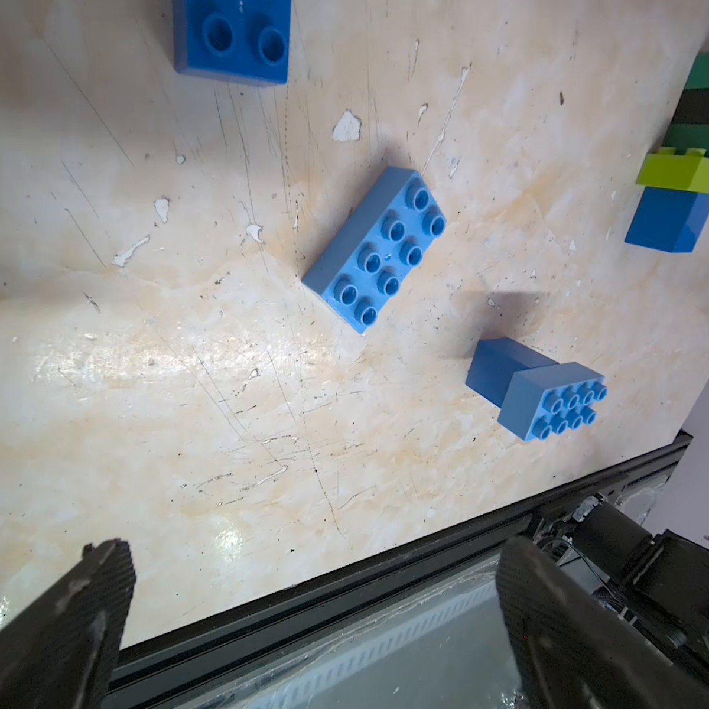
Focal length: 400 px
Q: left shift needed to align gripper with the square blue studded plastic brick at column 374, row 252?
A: no
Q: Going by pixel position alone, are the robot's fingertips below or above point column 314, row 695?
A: above
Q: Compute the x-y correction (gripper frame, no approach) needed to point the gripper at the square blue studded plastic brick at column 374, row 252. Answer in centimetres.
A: right: 2.7 centimetres, then up: 4.5 centimetres
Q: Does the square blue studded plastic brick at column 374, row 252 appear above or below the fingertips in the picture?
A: above
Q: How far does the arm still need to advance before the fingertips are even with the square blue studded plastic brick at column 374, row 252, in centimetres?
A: roughly 9.9 centimetres
